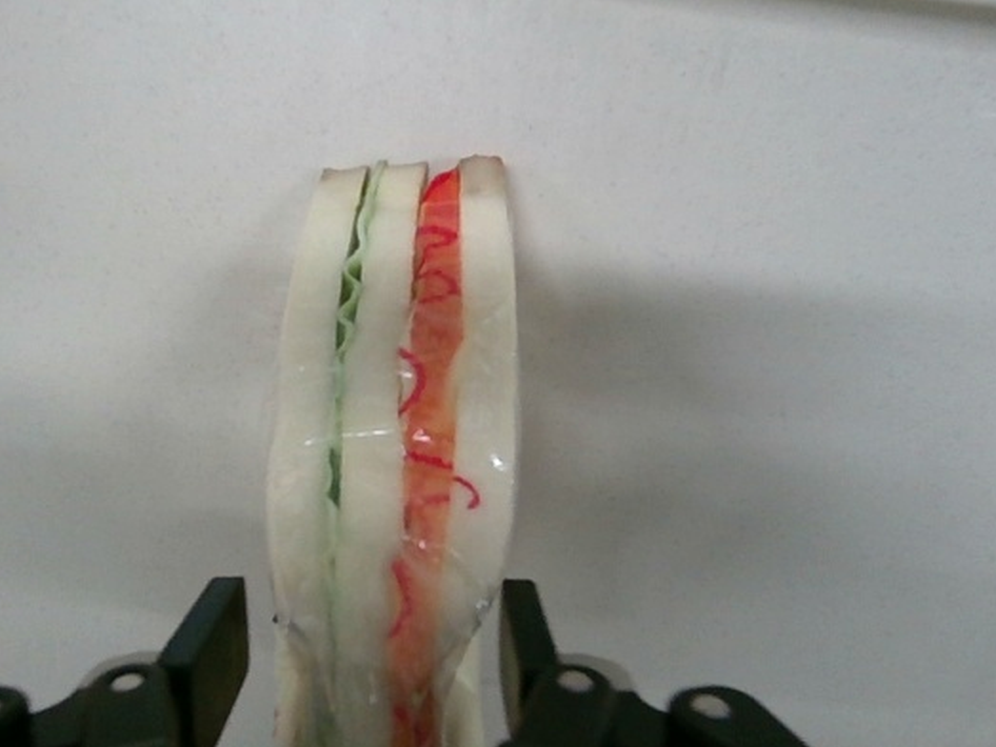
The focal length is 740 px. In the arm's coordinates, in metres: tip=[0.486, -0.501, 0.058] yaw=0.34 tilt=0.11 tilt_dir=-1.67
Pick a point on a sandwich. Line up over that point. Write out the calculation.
Sandwich: pixel (391, 479)
Where the gripper would land: (376, 610)
Gap right in the picture ~ 0.006 m
Gap up in the picture ~ 0.039 m
Picture right, in the arm's axes = (cos(yaw), sin(yaw)) = (cos(0.34), sin(0.34)) = (0.943, 0.333)
Picture up, in the arm's axes = (-sin(yaw), cos(yaw)) = (-0.333, 0.943)
Move = gap right * picture right + gap up * picture up = 0.006 * (0.943, 0.333) + 0.039 * (-0.333, 0.943) = (-0.007, 0.039) m
Goal = tip + move = (0.486, -0.501) + (-0.007, 0.039) = (0.479, -0.462) m
Length of the move = sqrt((-0.007)**2 + 0.039**2) = 0.040 m
Lined up before the move (within 0.02 m)? 0.040 >= 0.02, so no
